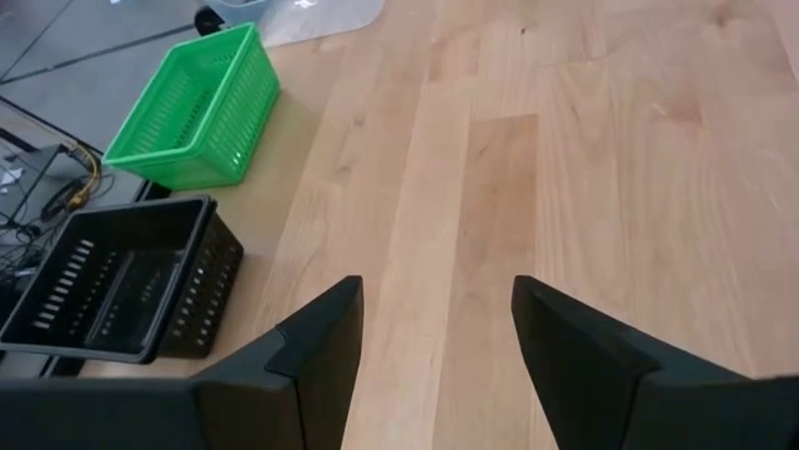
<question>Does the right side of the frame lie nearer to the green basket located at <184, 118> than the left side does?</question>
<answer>no</answer>
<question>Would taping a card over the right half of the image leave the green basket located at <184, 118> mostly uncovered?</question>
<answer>yes</answer>
